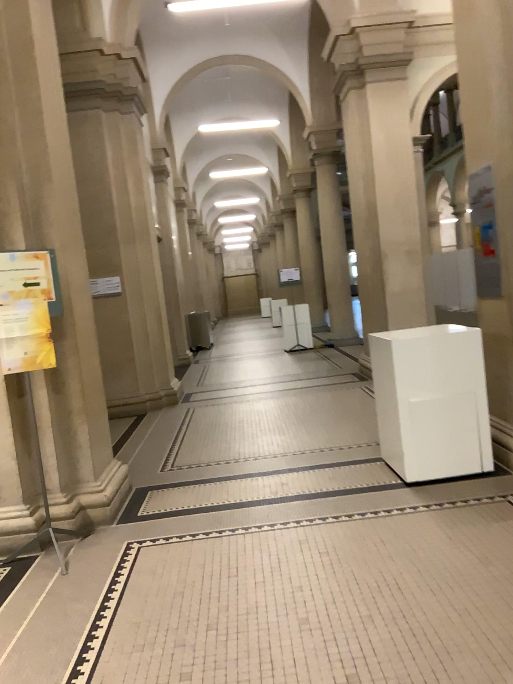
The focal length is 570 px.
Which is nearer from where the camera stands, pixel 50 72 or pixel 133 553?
pixel 133 553

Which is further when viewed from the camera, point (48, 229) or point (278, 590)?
point (48, 229)

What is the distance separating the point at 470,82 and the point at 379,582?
10.9 ft

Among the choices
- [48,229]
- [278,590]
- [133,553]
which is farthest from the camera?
[48,229]

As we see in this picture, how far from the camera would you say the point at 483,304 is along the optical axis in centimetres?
428

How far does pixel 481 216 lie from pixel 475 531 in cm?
215

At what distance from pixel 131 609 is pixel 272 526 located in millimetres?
1028

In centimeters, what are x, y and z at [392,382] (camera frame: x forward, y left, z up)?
(385, -91, -28)

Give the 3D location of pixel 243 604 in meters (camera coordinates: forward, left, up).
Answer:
(2.61, 0.07, -1.20)

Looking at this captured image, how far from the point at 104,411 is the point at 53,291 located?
0.99m

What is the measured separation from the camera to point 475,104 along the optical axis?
3916 millimetres

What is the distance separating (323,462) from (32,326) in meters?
2.41

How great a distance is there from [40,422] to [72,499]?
0.54 m

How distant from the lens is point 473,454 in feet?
12.7

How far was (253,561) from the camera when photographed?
119 inches

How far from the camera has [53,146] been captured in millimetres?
3756

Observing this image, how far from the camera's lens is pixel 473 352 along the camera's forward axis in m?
3.81

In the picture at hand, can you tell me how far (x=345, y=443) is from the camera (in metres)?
4.89

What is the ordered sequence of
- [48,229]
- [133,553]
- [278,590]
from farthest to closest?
[48,229] → [133,553] → [278,590]

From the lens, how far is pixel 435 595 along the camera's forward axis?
2.51m

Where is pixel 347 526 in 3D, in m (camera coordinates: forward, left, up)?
(3.32, -0.52, -1.08)

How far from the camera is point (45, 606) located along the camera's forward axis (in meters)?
2.79
